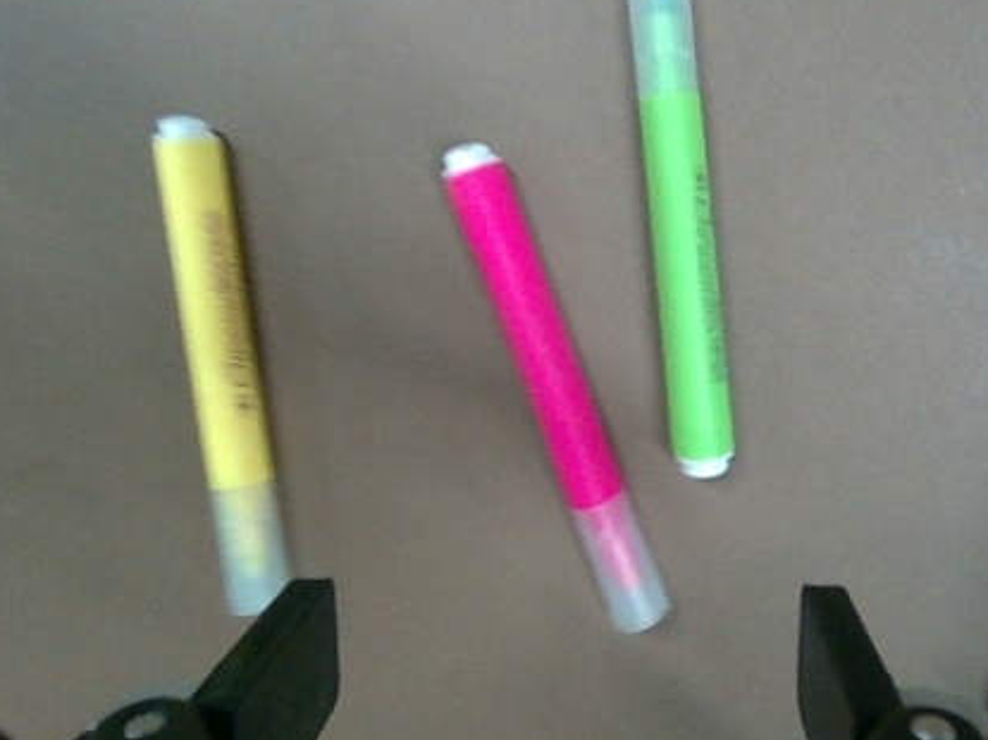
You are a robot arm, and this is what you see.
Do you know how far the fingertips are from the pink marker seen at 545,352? 3.4 inches
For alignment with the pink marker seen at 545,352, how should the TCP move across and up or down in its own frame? left by 0.4 inches, then up by 1.7 inches
